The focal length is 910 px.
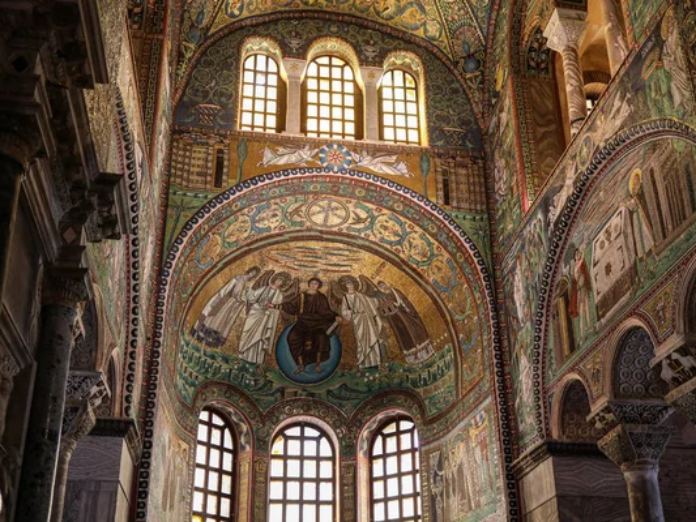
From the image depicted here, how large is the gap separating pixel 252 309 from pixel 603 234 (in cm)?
814

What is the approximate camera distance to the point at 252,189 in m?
14.8

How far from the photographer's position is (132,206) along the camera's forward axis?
11.0 metres

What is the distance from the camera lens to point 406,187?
50.0ft

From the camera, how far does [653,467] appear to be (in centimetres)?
1094

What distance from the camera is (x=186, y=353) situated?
54.0ft

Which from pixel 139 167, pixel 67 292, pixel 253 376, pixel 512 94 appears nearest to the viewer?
pixel 67 292

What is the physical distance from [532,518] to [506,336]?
2.85 m

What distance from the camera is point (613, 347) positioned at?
10827mm

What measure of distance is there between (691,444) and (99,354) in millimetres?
8828

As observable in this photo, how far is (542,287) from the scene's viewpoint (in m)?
12.8

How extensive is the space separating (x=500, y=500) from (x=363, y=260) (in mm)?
5230

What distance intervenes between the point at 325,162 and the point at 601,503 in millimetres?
6891

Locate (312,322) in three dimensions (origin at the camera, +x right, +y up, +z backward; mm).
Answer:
(-710, -1249, -18225)

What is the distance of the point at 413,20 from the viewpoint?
16.8 metres

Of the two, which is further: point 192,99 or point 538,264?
point 192,99

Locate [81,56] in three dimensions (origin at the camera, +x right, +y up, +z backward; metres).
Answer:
(-1.58, 1.22, -5.36)

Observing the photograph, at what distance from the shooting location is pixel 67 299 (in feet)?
21.9

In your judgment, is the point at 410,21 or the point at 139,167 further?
the point at 410,21

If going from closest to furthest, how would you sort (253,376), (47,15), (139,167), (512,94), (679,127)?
1. (47,15)
2. (679,127)
3. (139,167)
4. (512,94)
5. (253,376)

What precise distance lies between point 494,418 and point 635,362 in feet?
11.4

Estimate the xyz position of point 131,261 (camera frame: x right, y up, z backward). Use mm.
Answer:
(-2777, -8, -11557)

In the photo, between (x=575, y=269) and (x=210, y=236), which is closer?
(x=575, y=269)
